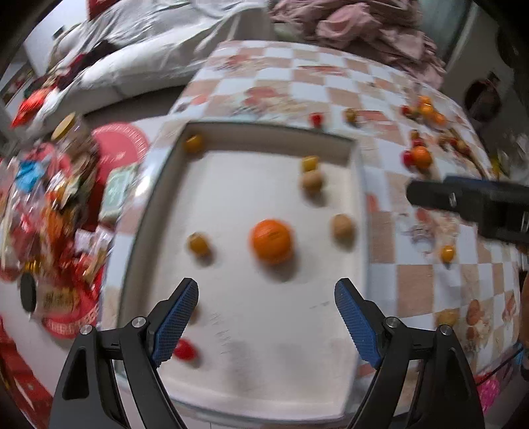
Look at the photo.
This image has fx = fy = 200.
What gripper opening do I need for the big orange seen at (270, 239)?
1.3 inches

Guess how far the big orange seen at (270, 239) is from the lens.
6.4 inches

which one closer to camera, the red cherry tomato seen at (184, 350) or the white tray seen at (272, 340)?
the red cherry tomato

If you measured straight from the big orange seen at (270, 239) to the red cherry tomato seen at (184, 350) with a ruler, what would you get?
4.8 inches

